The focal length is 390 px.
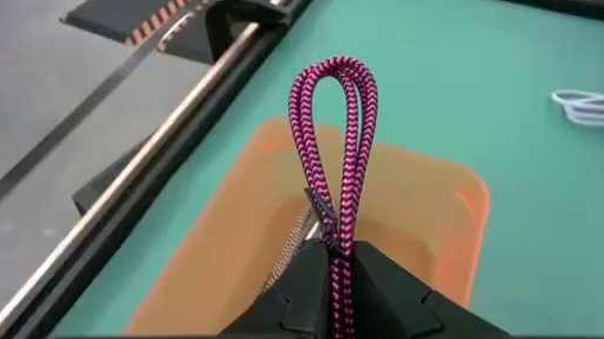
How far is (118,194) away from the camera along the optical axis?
0.255 metres

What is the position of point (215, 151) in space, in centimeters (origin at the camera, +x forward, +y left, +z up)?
(29.1, 6.5, 1.4)

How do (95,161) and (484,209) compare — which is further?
(95,161)

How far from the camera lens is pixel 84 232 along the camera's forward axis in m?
0.238

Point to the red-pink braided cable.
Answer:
(368, 117)

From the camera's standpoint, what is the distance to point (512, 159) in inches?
10.93

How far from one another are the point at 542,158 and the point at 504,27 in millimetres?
152

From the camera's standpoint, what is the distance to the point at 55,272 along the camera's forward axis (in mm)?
224

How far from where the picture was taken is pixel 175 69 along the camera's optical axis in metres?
1.653

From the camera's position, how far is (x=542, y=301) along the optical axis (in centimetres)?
21.8

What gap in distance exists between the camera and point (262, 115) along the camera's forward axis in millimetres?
312

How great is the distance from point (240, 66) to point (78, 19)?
195.7 cm

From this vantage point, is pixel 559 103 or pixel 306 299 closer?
pixel 306 299

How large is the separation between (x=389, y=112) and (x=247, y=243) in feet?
0.512

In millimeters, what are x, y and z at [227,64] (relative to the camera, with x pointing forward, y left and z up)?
(326, 63, 88)

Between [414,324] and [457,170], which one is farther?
[457,170]

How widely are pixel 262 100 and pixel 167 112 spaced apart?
129.6cm

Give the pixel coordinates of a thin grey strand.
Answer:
(292,244)

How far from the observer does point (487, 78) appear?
0.326m
